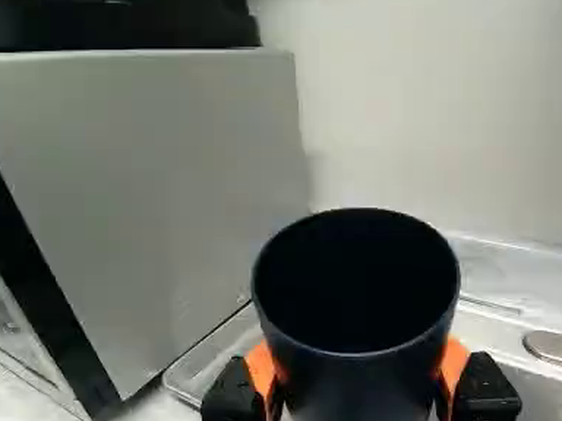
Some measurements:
[INFO] point column 120, row 114 z-depth (inches): 13.0
[INFO] range to point column 237, row 250 (inches): 18.0
[INFO] deeper object, point column 420, row 244 vs point column 531, row 114: point column 531, row 114
